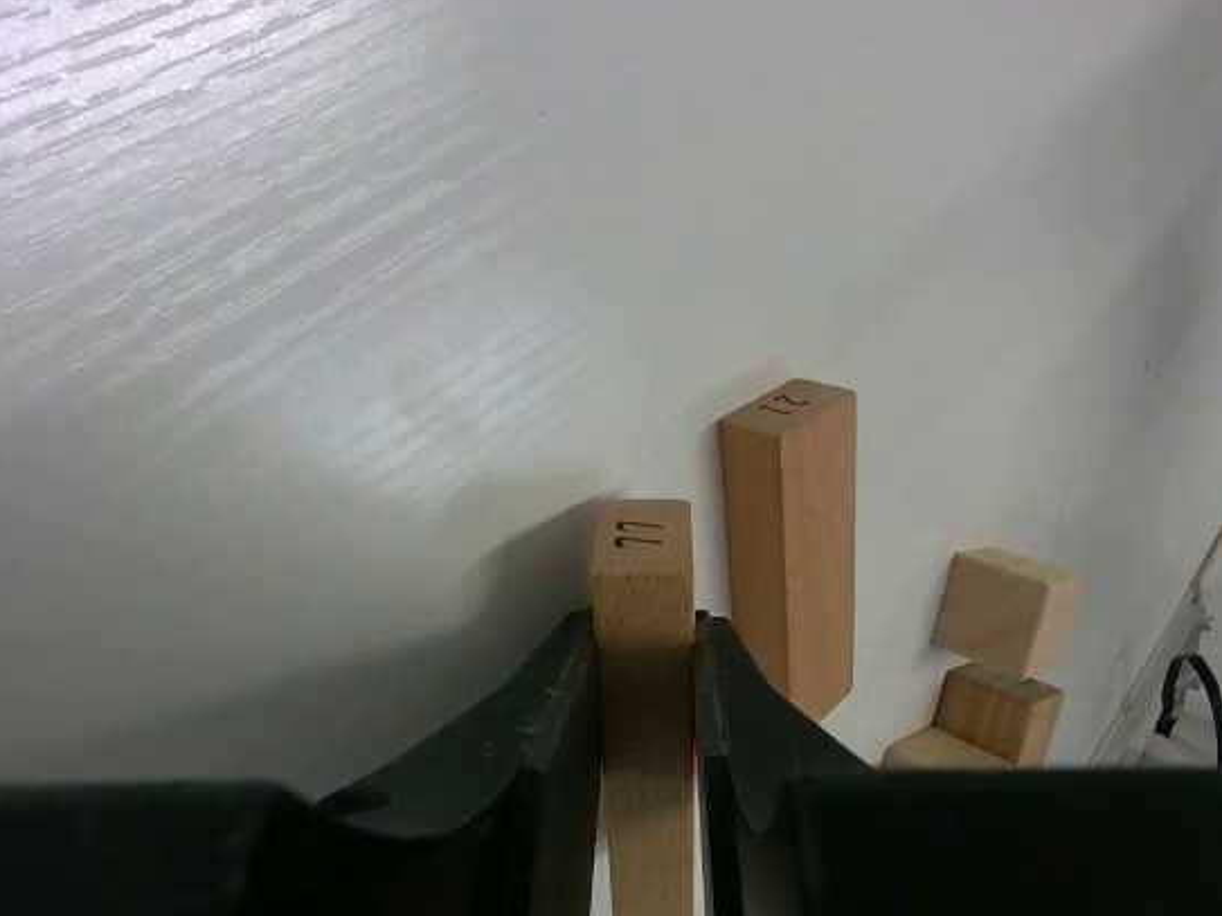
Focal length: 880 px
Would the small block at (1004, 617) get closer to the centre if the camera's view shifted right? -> yes
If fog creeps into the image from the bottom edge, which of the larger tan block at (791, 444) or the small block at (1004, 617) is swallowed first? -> the small block
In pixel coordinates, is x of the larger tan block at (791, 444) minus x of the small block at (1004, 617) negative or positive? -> negative
